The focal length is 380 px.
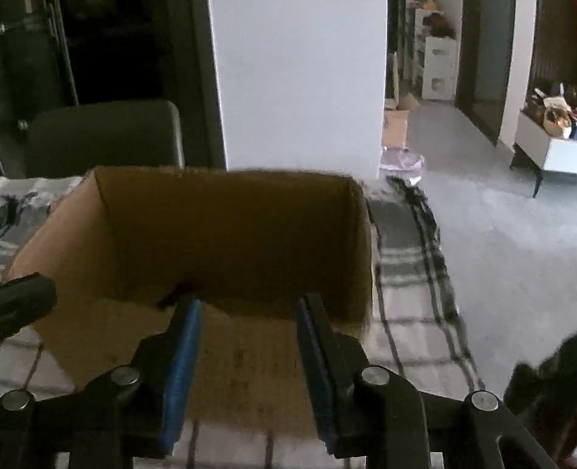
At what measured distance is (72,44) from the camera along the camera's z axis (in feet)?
4.06

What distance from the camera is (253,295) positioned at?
0.37 meters

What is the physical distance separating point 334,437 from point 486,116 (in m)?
3.17

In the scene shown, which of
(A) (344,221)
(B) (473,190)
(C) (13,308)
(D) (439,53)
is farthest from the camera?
(D) (439,53)

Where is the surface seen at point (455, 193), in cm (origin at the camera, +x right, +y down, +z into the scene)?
(90.7, -20.7, 188.6)

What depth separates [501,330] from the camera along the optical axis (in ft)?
3.88

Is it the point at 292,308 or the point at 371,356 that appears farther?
the point at 292,308

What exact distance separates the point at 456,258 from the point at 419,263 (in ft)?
3.97

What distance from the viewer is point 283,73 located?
1196mm

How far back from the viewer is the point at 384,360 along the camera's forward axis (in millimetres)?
320

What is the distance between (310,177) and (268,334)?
0.473 feet

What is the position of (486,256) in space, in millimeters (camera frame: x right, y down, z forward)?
(875, 110, 1490)

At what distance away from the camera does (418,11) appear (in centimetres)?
292.9

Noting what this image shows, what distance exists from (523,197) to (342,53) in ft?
4.65

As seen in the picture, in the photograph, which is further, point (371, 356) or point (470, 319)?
point (470, 319)

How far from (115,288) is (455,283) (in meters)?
1.33

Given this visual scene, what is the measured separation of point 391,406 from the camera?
7.1 cm

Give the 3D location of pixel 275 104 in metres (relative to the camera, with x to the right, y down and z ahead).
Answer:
(-0.040, -0.456, 1.264)

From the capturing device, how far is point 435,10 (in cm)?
293.2

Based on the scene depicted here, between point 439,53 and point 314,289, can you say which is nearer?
point 314,289

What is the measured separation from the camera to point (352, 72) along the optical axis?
1.19 meters

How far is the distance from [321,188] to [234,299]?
0.510 feet

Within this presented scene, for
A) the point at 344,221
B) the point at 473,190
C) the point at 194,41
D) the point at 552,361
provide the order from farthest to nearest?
the point at 473,190, the point at 194,41, the point at 552,361, the point at 344,221
